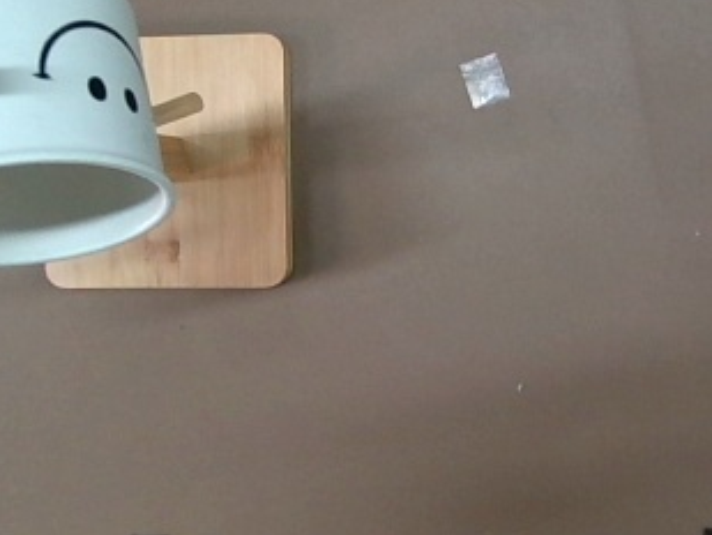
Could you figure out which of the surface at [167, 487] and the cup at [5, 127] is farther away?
the surface at [167, 487]
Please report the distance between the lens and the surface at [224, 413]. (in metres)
Maybe 0.602 m.
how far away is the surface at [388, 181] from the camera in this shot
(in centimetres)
About 56.6 cm.
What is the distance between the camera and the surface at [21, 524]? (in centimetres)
Its depth is about 64.0 cm.
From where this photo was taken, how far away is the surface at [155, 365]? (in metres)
Close to 0.611 m.
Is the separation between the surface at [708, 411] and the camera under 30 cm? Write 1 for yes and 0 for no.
0
